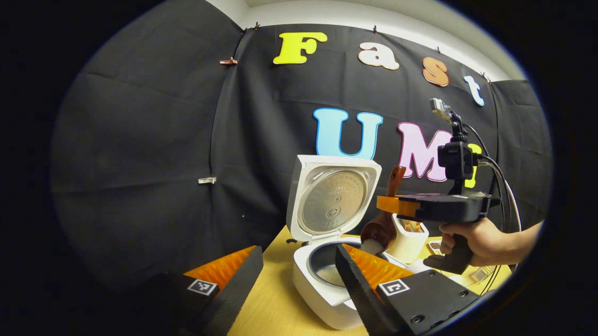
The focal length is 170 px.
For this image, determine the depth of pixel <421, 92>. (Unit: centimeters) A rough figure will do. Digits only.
65
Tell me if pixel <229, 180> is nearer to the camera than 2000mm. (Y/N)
Y
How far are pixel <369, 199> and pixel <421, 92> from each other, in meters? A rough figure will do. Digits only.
0.76
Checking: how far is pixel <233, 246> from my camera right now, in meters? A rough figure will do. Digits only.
0.85
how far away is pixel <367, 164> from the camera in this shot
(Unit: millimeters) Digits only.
391
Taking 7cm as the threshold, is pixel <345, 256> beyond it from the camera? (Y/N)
Y
